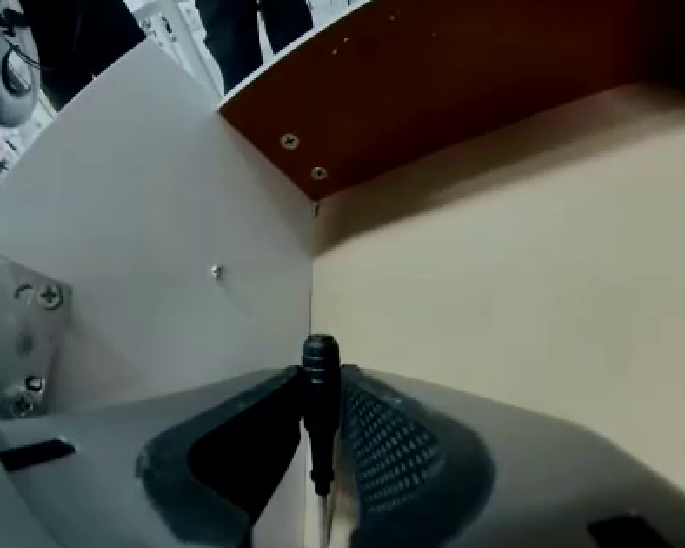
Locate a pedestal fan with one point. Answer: I can't tell, because I don't see any pedestal fan.
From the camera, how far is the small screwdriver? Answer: 4.3 in
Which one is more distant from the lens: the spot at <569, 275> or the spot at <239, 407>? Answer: the spot at <569, 275>
